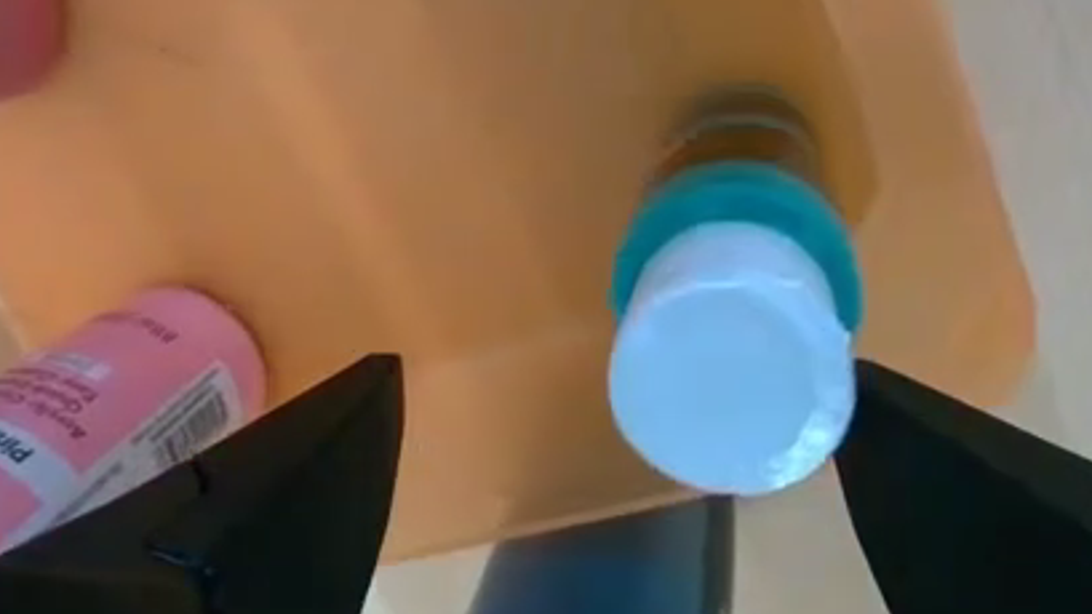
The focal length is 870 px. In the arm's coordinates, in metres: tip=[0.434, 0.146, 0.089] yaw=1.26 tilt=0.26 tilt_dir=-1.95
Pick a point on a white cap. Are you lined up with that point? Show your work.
White cap: pixel (730, 359)
Where the gripper would land: (613, 394)
Offset right in the picture ≈ 0.014 m
Offset up in the picture ≈ 0.011 m
Picture right, in the arm's axes = (cos(yaw), sin(yaw)) = (cos(1.26), sin(1.26)) = (0.306, 0.952)
Picture up, in the arm's axes = (-sin(yaw), cos(yaw)) = (-0.952, 0.306)
Move = offset right × picture right + offset up × picture up = 0.014 × (0.306, 0.952) + 0.011 × (-0.952, 0.306) = (-0.006, 0.017) m
Goal = tip + move = (0.434, 0.146) + (-0.006, 0.017) = (0.428, 0.163) m
Length of the move = √((-0.006)² + 0.017²) = 0.018 m
Lined up (within 0.02 m)? 0.018 < 0.02, so yes
